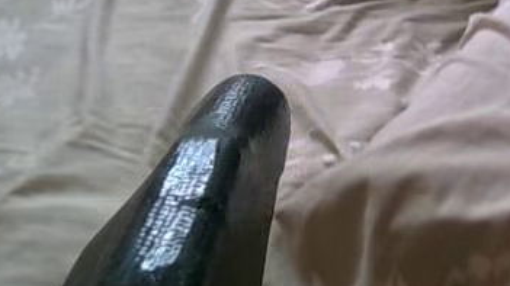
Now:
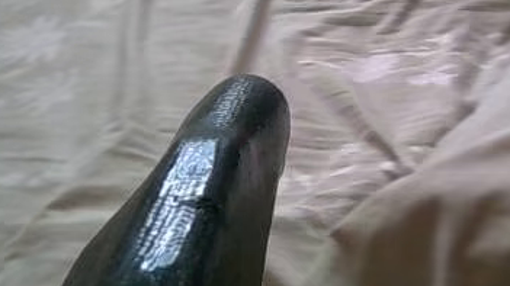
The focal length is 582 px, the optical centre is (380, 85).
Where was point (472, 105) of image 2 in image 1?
[406, 104]
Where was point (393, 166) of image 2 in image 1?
[333, 158]
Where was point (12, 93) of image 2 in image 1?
out of view
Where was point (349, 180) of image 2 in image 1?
[294, 171]
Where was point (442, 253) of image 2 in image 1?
[368, 227]
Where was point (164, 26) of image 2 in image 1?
[125, 31]
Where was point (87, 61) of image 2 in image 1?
[49, 62]
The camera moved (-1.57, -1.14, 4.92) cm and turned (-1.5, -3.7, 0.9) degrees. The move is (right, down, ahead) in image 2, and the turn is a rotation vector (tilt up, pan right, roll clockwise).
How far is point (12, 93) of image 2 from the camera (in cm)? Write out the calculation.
In image 1: out of view, so can't triangulate
Depth by eye ≈ 52.5 cm
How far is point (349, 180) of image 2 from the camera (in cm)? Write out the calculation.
In image 1: (294, 171)
Lens distortion: small
Corrected for the turn = (294, 171) rotated by (1.5, 3.7, -0.9) degrees = (334, 156)
Parallax in y = 156 - 180 = -24 px
Pixels from centre = 156 - 85 = 71 px
Depth = (focal length · move down - pixels from centre · move ahead) / parallax = (582 · (-1.14) - 71 · 4.92) / (-24) = (-663.48 - 349.32) / (-24) = -1012.8 / (-24) = 42.2 cm
